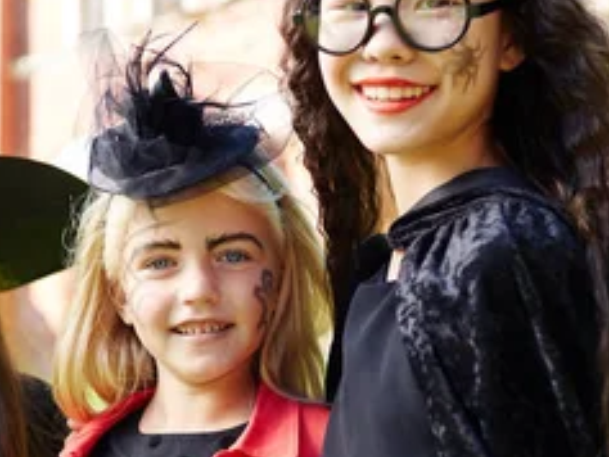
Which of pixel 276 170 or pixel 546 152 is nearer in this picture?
pixel 546 152

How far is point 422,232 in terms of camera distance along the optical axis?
5.54 feet

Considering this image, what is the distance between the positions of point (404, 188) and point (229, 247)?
37cm

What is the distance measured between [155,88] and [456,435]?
0.91 m

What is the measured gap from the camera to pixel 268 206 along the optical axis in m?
2.08

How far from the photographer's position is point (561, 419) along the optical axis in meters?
1.47

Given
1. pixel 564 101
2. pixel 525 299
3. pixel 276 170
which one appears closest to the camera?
pixel 525 299

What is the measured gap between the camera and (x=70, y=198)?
8.45 ft

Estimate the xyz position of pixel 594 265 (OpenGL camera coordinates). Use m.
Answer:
(0.38, -0.05, -1.55)

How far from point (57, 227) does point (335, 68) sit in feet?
3.60

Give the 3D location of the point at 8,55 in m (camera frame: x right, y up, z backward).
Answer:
(-3.60, 2.11, -13.94)

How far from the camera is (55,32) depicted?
13629 mm

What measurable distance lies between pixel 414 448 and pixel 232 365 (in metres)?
0.52

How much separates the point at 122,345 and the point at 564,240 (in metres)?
1.01

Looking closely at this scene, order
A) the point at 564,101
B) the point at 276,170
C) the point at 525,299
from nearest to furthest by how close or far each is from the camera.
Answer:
the point at 525,299, the point at 564,101, the point at 276,170

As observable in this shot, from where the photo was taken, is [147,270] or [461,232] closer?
[461,232]

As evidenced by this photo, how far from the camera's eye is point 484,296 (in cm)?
150

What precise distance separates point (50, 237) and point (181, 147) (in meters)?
0.75

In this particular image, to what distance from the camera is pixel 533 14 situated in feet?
5.87

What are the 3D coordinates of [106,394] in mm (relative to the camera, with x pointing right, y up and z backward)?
(-388, -325, -2237)

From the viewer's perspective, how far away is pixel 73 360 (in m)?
2.24

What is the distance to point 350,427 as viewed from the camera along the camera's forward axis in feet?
5.49

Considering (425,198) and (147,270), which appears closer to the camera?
(425,198)
